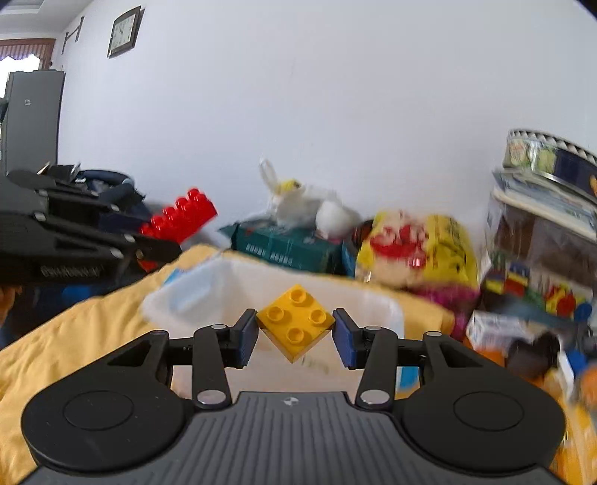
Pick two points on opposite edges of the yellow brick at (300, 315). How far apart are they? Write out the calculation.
Physical size: about 3.0 cm
Opposite edges: (271, 341), (317, 301)
Apparent size = sqrt((317 - 271)^2 + (341 - 301)^2) = 61 px
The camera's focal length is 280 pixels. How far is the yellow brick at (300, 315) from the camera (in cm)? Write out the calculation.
Distance from the camera = focal length * physical size / apparent size = 280 * 3.0 / 61 = 13.8 cm
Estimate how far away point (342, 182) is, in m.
0.728
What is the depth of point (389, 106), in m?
0.610
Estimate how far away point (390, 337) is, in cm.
9.1
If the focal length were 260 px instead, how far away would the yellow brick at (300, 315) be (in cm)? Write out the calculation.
Distance from the camera = focal length * physical size / apparent size = 260 * 3.0 / 61 = 12.8 cm
